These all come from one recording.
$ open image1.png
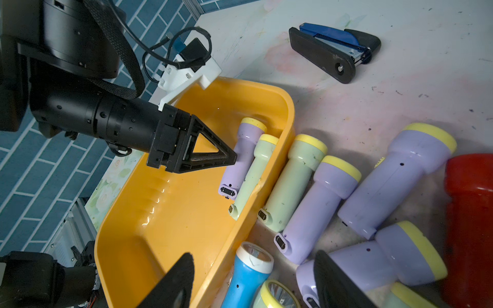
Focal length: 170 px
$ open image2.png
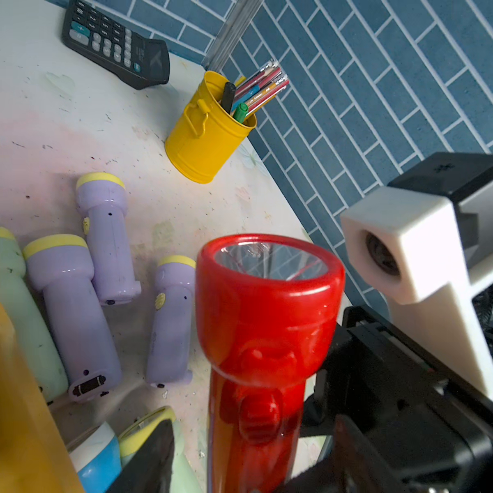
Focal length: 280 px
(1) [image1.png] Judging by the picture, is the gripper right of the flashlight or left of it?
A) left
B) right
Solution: A
